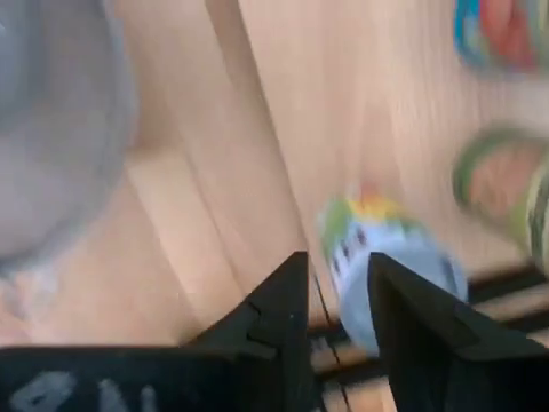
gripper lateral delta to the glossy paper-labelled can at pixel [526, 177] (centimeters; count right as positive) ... 9.9
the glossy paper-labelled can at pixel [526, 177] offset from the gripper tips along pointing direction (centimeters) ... 8.1
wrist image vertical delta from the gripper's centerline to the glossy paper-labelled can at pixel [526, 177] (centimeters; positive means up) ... 0.4
